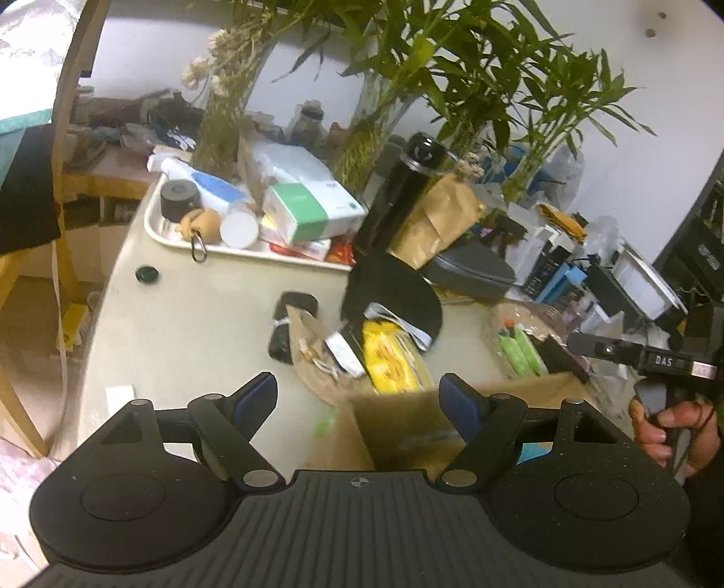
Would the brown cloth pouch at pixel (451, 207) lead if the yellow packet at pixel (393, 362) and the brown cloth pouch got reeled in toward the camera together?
no
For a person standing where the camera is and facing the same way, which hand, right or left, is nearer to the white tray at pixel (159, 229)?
left
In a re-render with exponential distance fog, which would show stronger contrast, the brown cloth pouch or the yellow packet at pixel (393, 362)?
the yellow packet
